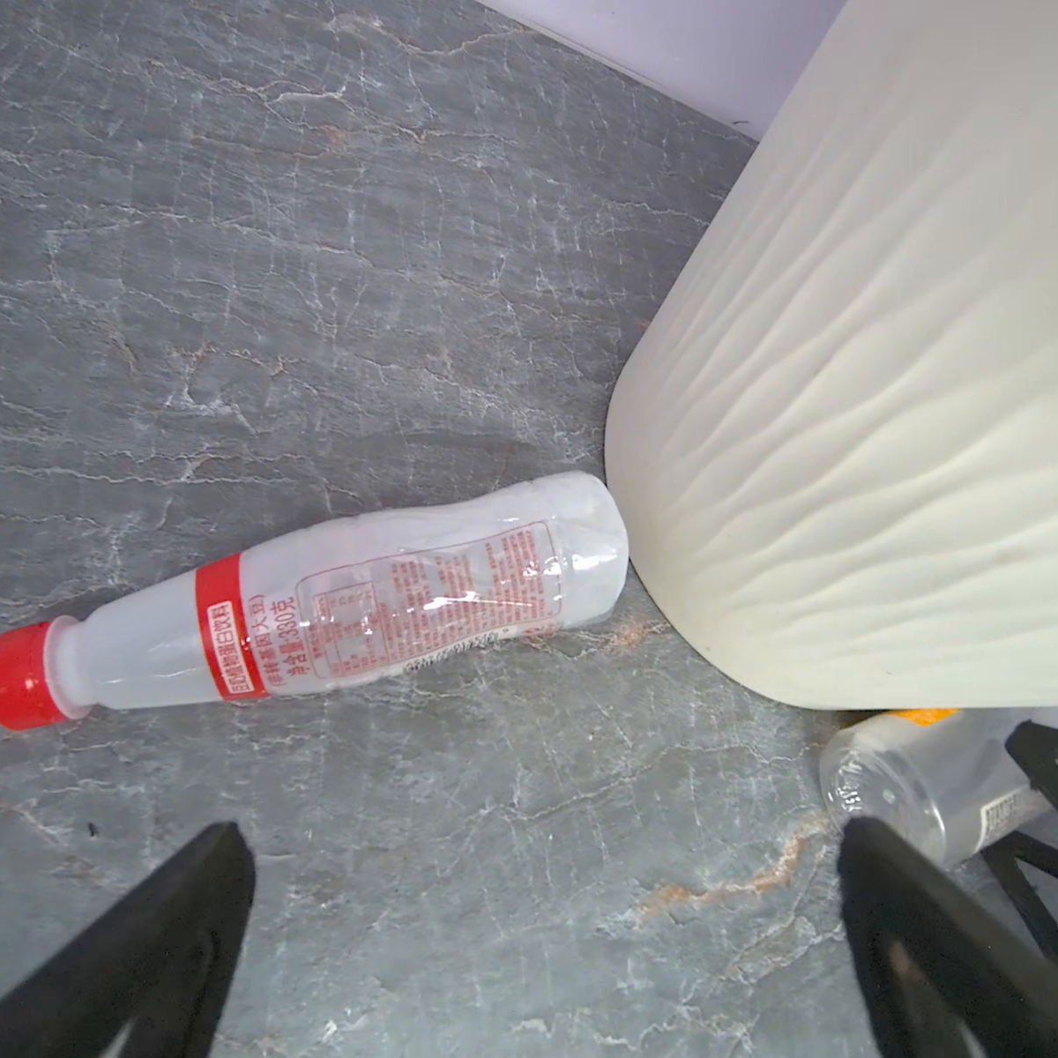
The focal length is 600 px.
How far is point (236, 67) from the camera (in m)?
0.31
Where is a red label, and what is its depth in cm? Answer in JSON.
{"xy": [224, 629], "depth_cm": 18.4}
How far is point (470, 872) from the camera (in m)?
0.22
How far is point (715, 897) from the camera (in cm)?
24.8
